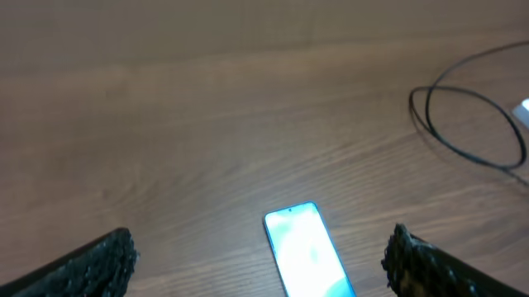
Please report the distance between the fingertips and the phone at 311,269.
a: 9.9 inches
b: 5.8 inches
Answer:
a
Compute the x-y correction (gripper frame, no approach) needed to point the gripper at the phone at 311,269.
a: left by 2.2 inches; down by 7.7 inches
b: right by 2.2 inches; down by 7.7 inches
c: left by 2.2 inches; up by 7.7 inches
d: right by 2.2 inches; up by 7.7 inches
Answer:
b
